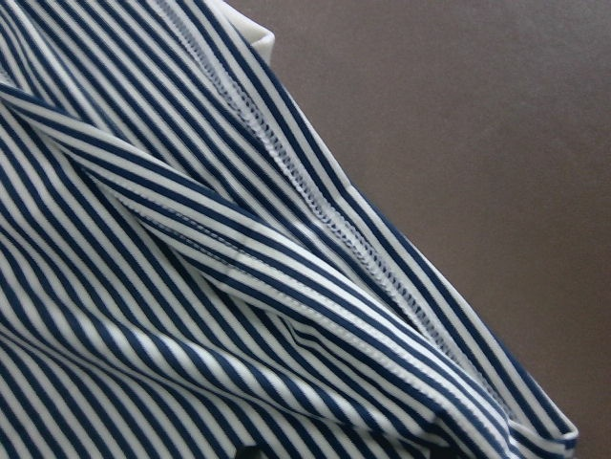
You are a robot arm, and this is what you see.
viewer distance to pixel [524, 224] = 17.2 cm.
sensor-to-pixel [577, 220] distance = 17.2 cm.
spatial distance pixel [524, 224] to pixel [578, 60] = 7.8 cm.
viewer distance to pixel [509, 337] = 16.1 cm.
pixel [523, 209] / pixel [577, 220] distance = 2.1 cm.
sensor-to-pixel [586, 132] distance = 18.0 cm.
